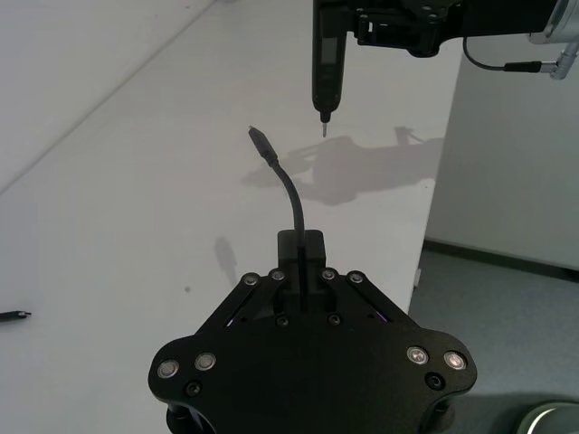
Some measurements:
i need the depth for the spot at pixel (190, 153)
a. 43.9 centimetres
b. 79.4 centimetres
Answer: a
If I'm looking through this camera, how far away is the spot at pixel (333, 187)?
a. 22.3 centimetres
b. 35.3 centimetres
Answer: b
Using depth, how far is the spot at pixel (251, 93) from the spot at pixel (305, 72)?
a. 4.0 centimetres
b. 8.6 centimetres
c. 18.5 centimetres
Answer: b
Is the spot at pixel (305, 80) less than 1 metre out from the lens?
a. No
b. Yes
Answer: b
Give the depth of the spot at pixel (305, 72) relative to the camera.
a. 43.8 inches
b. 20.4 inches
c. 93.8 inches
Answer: b
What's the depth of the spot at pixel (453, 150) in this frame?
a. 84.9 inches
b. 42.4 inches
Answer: b
